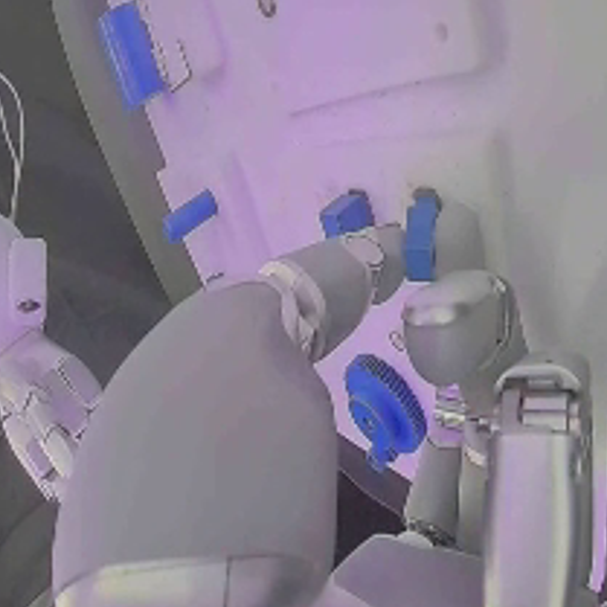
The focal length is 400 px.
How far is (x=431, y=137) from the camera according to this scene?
0.387ft

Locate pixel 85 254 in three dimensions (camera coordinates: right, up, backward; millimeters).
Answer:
(-644, 116, -1086)

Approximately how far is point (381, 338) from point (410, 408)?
1.38 inches

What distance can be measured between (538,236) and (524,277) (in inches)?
0.59

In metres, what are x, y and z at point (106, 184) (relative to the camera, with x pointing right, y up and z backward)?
(-0.570, 0.267, -1.055)

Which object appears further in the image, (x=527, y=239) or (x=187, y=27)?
(x=187, y=27)

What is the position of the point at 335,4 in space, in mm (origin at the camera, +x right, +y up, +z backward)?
(8, 81, -119)

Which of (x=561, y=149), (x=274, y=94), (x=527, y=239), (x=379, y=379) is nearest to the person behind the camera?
(x=561, y=149)

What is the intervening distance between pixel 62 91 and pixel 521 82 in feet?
3.786

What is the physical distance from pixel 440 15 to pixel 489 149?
34 mm

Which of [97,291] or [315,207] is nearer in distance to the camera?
[315,207]

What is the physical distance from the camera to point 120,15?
0.245m

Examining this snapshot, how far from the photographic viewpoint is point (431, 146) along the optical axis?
4.63 inches

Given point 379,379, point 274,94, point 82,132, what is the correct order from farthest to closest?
point 82,132
point 379,379
point 274,94

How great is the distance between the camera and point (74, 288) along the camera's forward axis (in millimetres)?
1098

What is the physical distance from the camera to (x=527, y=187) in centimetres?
10.3

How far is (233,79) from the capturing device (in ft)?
0.672

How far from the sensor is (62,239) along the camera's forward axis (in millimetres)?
1037

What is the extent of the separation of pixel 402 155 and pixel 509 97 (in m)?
0.042

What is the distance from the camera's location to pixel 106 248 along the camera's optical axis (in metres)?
1.114

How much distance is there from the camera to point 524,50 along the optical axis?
0.278 ft

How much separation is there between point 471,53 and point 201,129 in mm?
216

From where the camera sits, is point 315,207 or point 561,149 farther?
point 315,207
